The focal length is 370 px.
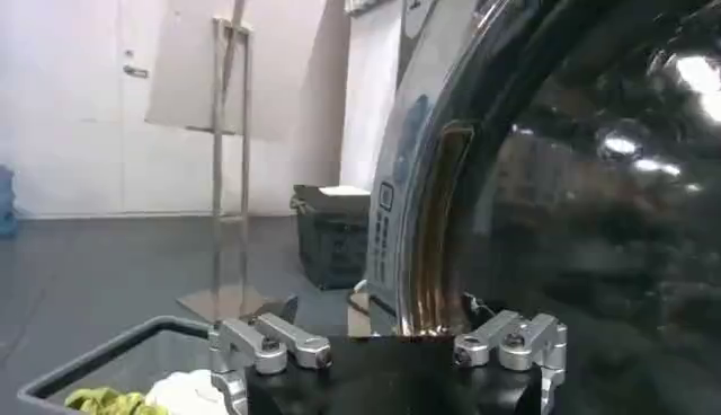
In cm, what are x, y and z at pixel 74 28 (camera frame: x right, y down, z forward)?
(-199.7, -127.8, 254.1)

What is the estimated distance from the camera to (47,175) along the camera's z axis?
254.2cm

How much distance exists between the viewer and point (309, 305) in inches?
59.73

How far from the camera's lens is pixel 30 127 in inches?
97.65

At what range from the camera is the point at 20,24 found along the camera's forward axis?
2395 mm

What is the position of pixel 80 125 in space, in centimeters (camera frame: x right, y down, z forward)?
(-201.9, -63.1, 261.9)

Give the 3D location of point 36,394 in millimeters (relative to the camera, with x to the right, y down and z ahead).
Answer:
(-466, 254, 525)

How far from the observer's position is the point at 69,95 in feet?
8.427

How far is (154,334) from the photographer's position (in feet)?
2.605

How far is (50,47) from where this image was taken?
248.3 cm

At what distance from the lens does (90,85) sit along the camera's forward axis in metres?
2.624

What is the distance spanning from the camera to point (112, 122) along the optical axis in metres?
2.713
